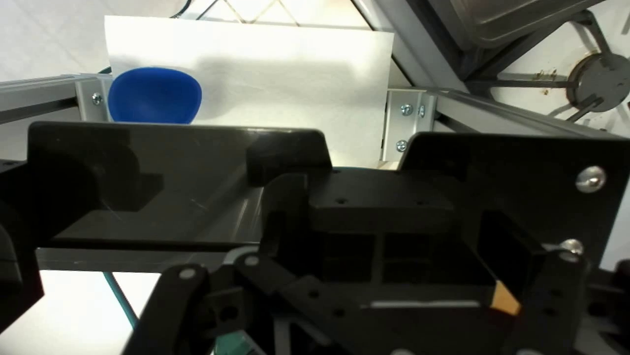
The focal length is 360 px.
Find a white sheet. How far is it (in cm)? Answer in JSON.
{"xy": [285, 77], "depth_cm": 37.6}
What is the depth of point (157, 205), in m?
0.180
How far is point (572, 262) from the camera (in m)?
0.112
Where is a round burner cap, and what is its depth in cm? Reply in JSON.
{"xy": [604, 82], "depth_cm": 43.0}
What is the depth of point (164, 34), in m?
0.357
